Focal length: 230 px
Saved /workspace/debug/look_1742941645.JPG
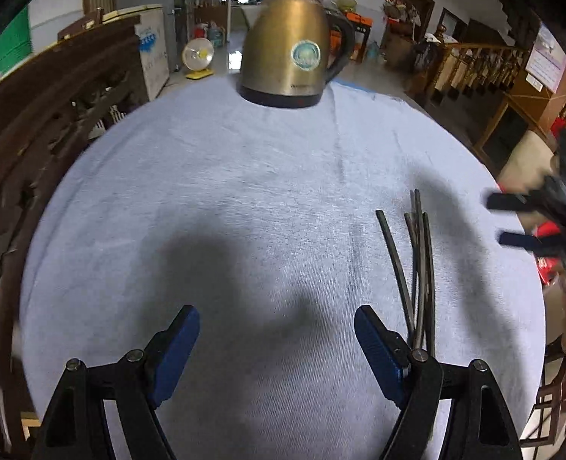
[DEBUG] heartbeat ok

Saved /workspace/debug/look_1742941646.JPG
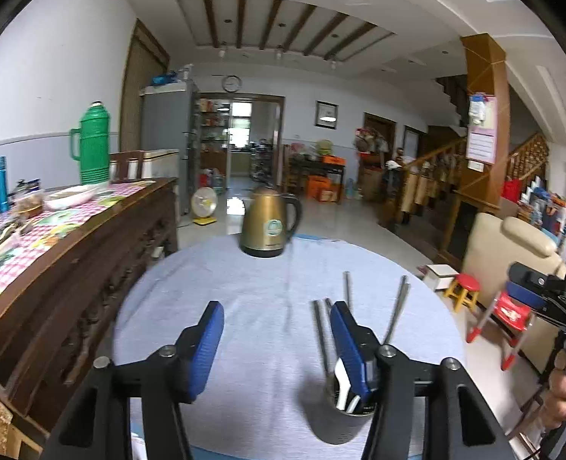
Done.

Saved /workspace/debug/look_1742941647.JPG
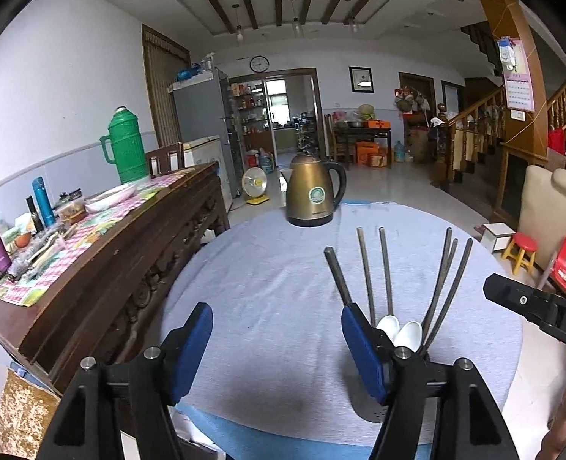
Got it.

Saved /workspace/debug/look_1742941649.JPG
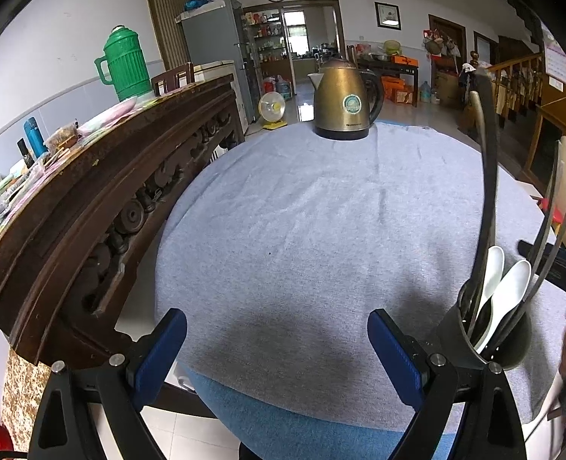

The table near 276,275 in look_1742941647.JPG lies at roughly 0.521m from the camera.
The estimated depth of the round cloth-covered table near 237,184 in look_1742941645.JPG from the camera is 0.237m.
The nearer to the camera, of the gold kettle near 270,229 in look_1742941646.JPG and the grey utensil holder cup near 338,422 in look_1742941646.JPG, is the grey utensil holder cup.
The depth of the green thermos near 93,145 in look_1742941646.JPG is 0.566m.
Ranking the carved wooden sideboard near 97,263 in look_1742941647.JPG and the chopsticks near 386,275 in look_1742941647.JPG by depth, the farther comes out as the carved wooden sideboard.
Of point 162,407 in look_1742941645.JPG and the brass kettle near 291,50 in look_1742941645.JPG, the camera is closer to point 162,407 in look_1742941645.JPG.
